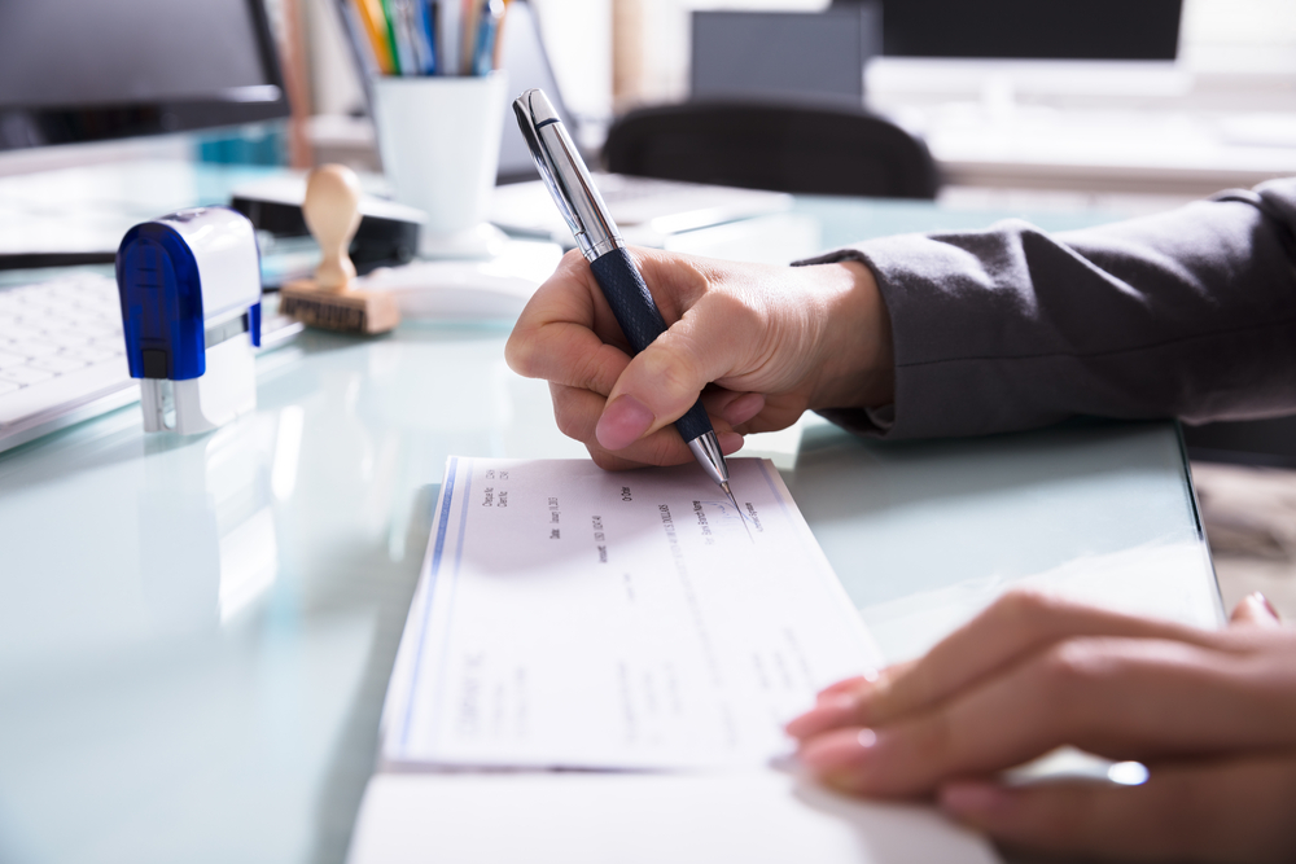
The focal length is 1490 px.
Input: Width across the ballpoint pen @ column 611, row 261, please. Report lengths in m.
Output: 0.011 meters
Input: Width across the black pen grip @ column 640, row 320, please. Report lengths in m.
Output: 0.012 meters
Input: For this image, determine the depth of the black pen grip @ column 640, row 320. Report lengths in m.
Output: 0.428 meters
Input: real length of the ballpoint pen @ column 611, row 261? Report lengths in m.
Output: 0.142 meters
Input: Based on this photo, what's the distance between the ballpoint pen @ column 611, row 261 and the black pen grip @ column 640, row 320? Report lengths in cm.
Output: 2.0 centimeters
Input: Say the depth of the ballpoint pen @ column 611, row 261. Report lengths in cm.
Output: 43.1 centimeters
